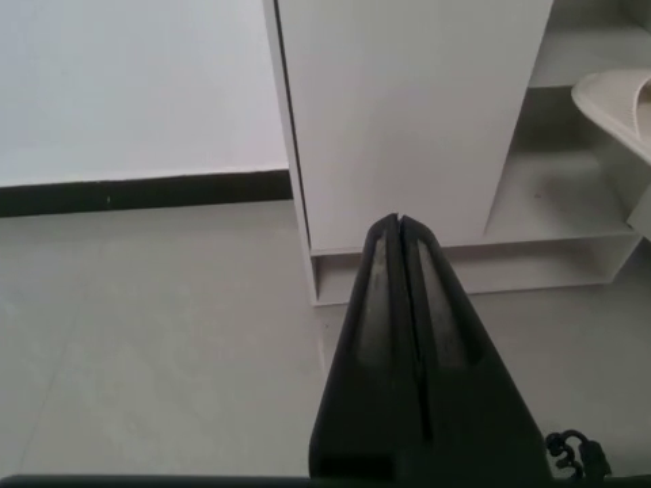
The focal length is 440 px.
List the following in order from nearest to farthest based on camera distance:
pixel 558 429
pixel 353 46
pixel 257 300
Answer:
pixel 353 46
pixel 558 429
pixel 257 300

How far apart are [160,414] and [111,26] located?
1.540ft

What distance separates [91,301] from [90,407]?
0.512 feet

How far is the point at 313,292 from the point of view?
58.4 centimetres

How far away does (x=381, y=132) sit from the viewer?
40.8cm

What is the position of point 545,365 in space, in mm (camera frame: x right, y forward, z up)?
(283, 542, -156)

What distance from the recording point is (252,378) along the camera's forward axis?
1.825ft

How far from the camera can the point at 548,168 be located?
589mm

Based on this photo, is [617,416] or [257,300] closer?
[617,416]

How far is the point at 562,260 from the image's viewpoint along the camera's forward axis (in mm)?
621

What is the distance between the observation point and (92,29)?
0.559 m

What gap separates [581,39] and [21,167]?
0.776m

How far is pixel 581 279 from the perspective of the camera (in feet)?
1.993

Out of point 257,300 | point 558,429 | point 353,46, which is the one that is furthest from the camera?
point 257,300

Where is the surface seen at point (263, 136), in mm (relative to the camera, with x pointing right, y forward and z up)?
(-90, 665, 159)

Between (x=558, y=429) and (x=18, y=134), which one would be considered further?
(x=18, y=134)

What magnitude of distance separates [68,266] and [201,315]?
9.00 inches

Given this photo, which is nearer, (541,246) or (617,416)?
(617,416)

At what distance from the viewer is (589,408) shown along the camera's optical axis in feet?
1.644

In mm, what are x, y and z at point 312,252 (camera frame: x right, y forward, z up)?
(-14, 523, -10)

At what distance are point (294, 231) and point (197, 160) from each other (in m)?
0.181

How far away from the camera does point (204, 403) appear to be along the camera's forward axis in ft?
1.771

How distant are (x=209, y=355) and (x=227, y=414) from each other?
8.3 centimetres
